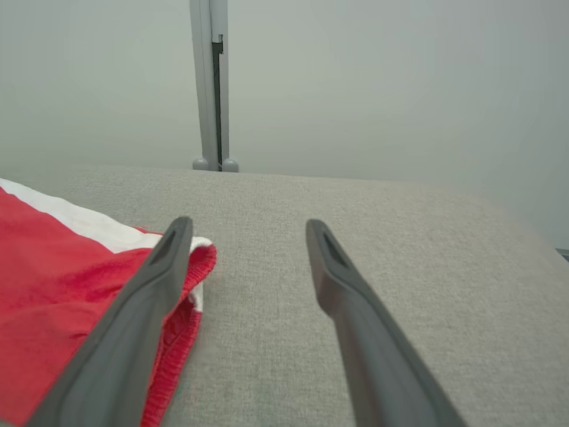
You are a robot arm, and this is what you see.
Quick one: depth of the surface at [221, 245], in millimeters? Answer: 257 millimeters or so.
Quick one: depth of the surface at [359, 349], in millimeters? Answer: 67 millimeters or so.
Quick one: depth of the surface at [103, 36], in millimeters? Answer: 513 millimeters or so.
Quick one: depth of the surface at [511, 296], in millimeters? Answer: 252 millimeters or so.
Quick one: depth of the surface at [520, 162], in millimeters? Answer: 664 millimeters or so.
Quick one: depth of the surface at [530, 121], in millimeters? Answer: 613 millimeters or so.
